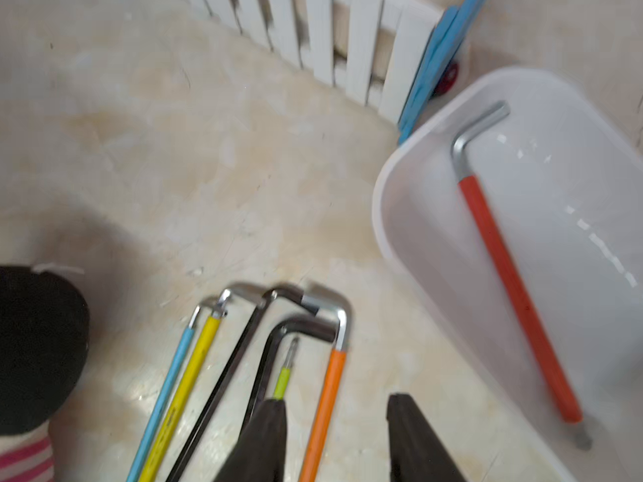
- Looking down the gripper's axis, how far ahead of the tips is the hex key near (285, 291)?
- 14.7 cm.
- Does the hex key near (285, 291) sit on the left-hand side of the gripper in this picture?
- Yes.
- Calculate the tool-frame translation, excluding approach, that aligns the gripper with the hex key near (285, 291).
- 3.7 cm left; 6.2 cm down.
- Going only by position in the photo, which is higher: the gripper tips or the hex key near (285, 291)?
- The hex key near (285, 291).
